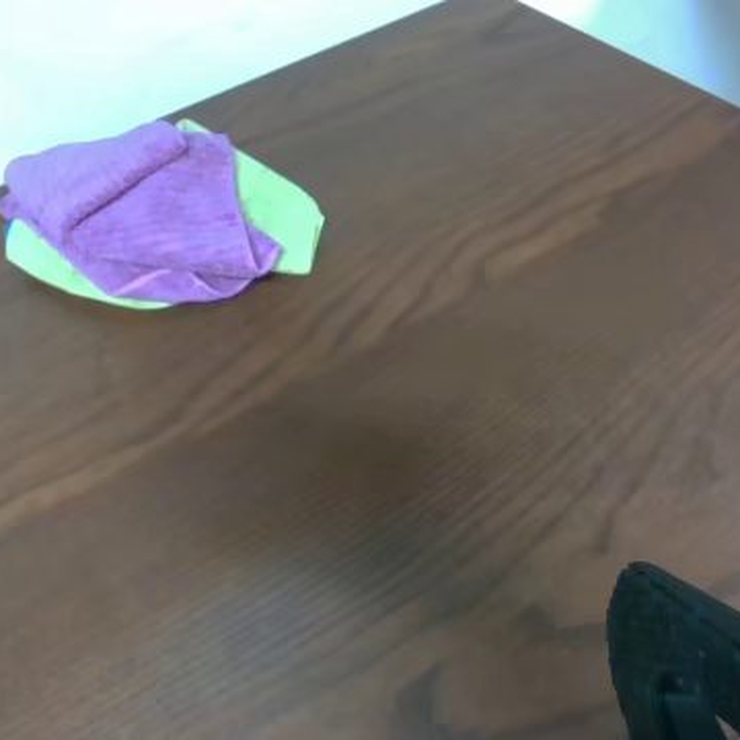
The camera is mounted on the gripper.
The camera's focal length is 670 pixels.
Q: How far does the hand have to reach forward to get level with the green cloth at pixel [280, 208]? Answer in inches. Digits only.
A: 16.4
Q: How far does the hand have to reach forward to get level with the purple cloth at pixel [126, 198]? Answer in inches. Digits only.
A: 15.2
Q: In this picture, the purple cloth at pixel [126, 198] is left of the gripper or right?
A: left
